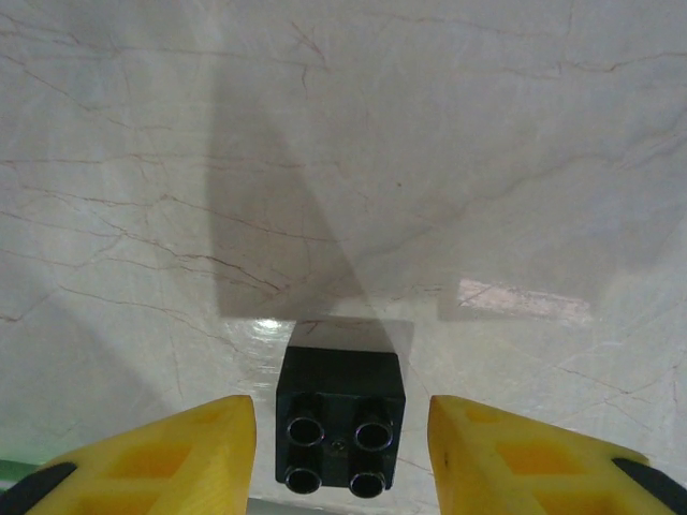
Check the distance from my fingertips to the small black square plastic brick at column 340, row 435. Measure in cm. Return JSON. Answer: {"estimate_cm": 1.2}
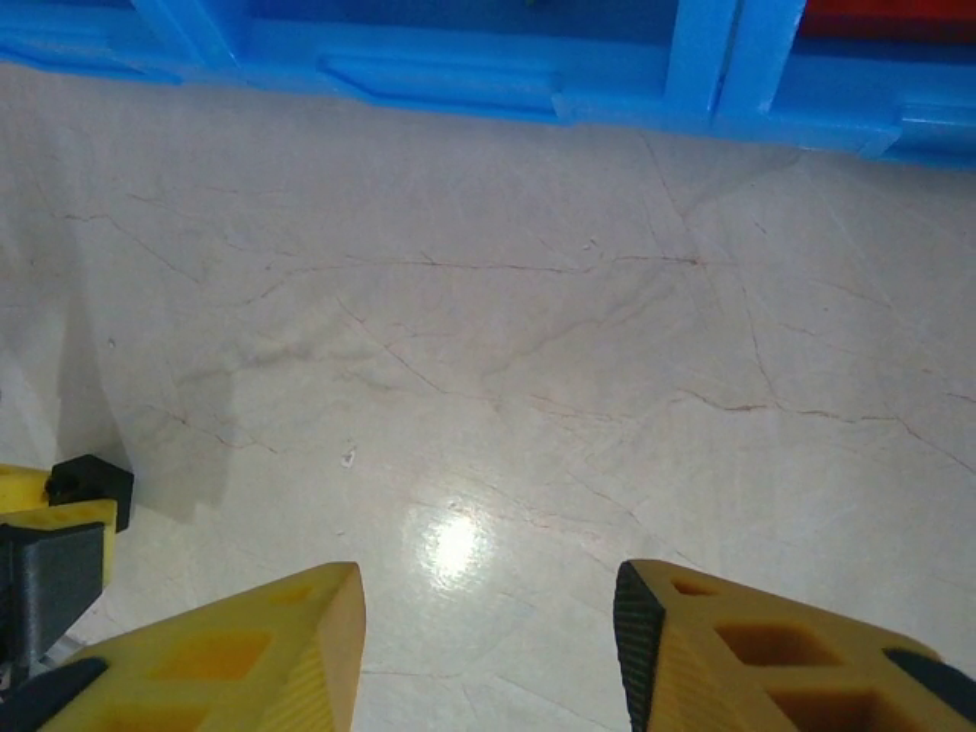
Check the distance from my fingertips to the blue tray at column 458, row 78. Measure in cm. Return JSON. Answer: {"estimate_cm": 13.8}
